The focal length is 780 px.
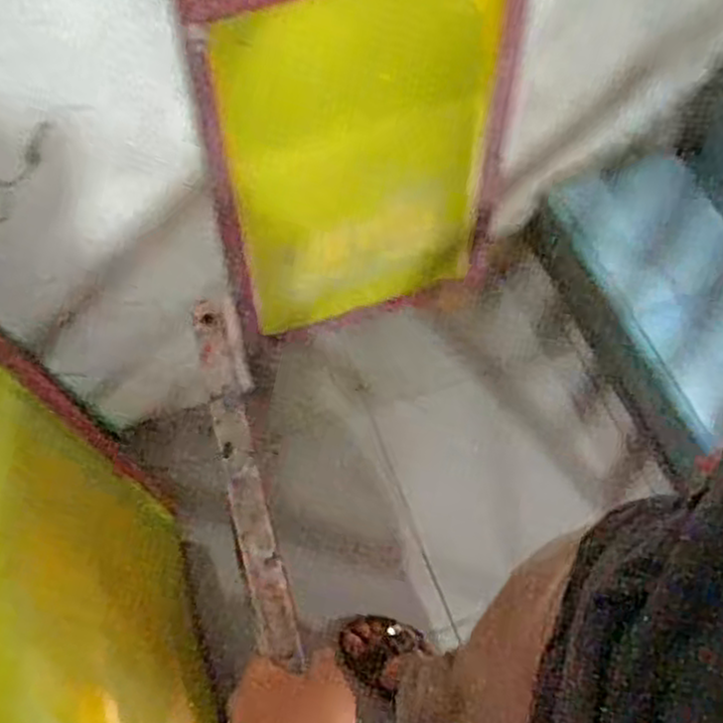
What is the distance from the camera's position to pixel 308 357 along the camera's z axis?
54.96 inches

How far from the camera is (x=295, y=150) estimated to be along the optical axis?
1.161m

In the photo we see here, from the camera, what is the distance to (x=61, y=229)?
95.7 centimetres

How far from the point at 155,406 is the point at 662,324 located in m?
0.895

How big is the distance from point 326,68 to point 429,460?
2.250ft

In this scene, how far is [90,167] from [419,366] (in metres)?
0.719

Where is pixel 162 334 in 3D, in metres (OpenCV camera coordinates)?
(-0.303, -0.038, 1.171)

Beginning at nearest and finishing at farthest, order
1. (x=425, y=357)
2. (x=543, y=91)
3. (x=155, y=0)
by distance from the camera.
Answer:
(x=155, y=0), (x=543, y=91), (x=425, y=357)

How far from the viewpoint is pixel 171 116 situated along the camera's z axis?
86.9cm

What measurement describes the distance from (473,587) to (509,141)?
2.477 ft

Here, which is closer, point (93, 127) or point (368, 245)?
point (93, 127)

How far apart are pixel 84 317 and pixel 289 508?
18.31 inches

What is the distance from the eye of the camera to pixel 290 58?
101.3 cm

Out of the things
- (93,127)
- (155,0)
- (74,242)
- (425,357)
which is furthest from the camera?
(425,357)

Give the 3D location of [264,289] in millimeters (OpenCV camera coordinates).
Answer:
(-166, -117, 1326)

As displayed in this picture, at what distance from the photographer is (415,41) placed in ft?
3.615

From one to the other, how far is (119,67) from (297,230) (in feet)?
1.685

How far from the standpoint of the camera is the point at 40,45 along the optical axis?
2.427 feet

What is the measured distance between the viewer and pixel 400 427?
1.417 m

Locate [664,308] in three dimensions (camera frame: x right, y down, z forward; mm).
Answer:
(531, -88, 1425)

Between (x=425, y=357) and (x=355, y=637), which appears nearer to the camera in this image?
(x=355, y=637)

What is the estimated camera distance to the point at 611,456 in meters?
1.409
